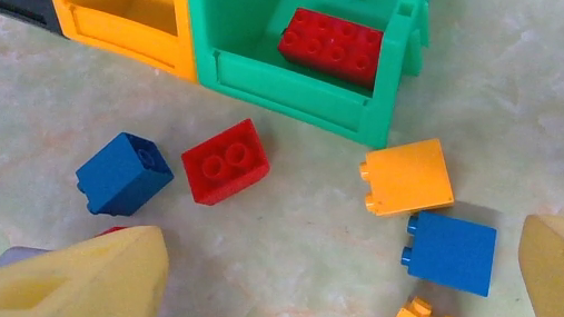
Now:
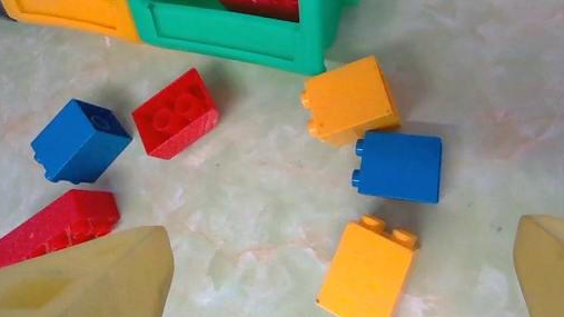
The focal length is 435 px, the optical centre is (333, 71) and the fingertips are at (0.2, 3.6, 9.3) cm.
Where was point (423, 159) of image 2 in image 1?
[477, 249]
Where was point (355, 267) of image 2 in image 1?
out of view
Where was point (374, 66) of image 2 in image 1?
[439, 150]
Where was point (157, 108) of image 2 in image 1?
[208, 154]
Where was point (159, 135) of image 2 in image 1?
[207, 181]
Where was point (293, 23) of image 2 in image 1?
[362, 97]
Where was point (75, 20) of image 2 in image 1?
[132, 51]
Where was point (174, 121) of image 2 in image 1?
[224, 170]
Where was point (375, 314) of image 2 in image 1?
out of view
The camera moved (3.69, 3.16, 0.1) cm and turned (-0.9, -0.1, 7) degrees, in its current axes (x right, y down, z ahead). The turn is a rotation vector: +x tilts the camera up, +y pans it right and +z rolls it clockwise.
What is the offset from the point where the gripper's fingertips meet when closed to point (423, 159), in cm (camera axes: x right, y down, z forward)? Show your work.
In image 1: (477, 249)
Lens distortion: small
With the camera's turn undone = (477, 249) rotated by (0.9, 0.1, -7) degrees = (497, 222)
Parallax in x = 497 − 423 = 74 px
Pixels from centre = 497 − 333 = 164 px
Depth = (focal length × move right − pixels from centre × move ahead) / parallax = (435 × 3.69 − 164 × 0.1) / 74 = (1605.15 − 16.4) / 74 = 1588.75 / 74 = 21.5 cm
Right of the camera = (x − centre x) × depth / focal length = (423 − 333) × 21.5 / 435 = 4.4 cm
Down from the camera = (y − centre y) × depth / focal length = (159 − 71) × 21.5 / 435 = 4.3 cm
Offset = (right, down, depth) − fingertips = (4.4, 4.3, 21.5) − (0.2, 3.6, 9.3) = (4.2, 0.7, 12.2) cm
Between the fingers? no
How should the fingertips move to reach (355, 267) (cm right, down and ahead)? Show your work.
In image 1: out of view, so can't triangulate
Depth ≈ 18.9 cm
Right of the camera = (x − centre x) × depth / focal length = (355 − 333) × 18.9 / 435 = 1.0 cm
Down from the camera = (y − centre y) × depth / focal length = (267 − 71) × 18.9 / 435 = 8.5 cm
Offset = (right, down, depth) − fingertips = (1.0, 8.5, 18.9) − (0.2, 3.6, 9.3) = (0.8, 4.9, 9.6) cm
Between the fingers? no
